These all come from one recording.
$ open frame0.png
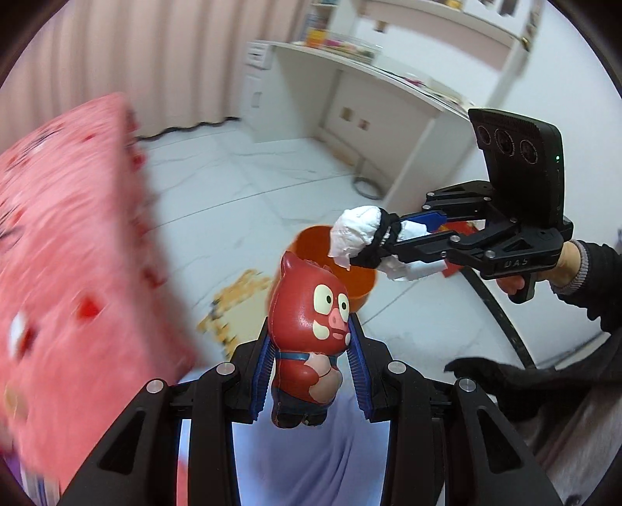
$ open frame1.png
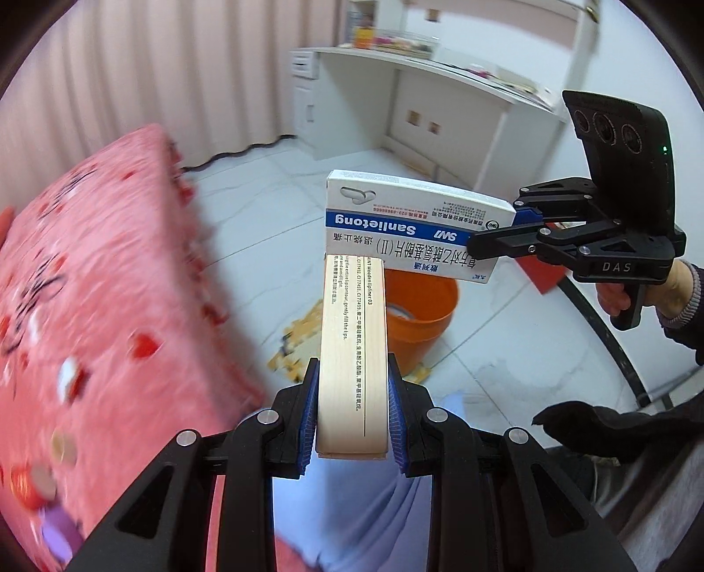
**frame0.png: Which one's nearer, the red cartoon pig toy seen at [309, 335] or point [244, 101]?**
the red cartoon pig toy seen at [309, 335]

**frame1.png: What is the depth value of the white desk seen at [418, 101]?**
about 125.9 centimeters

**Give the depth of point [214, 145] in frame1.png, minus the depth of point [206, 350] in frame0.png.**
70.9 centimeters

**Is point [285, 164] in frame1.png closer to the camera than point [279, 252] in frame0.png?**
no

